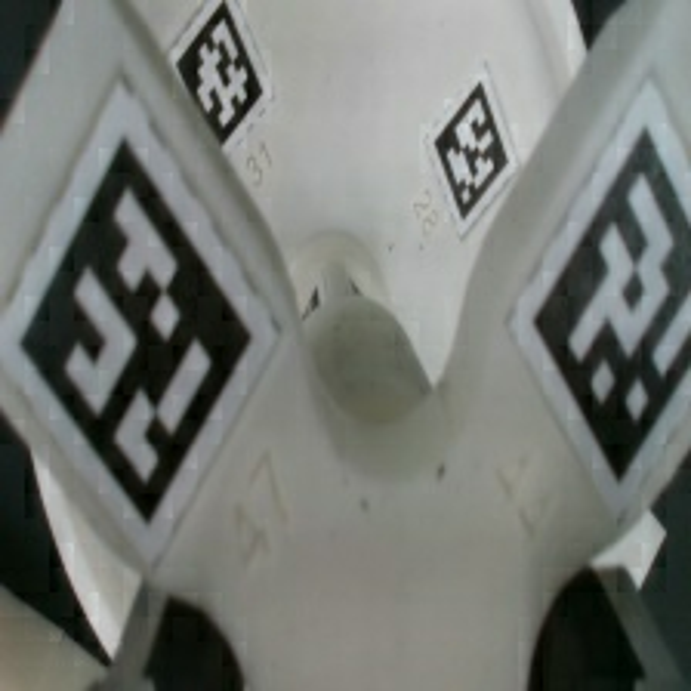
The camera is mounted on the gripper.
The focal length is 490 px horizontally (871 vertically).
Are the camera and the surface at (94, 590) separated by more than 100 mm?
Yes

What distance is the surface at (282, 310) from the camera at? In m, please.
The surface at (282, 310) sits about 0.061 m away.

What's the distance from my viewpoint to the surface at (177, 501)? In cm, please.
The depth is 6.4 cm.

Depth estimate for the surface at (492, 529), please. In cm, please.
Around 6.9 cm.

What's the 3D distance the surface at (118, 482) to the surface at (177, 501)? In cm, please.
roughly 0.7 cm

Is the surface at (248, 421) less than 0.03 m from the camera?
No

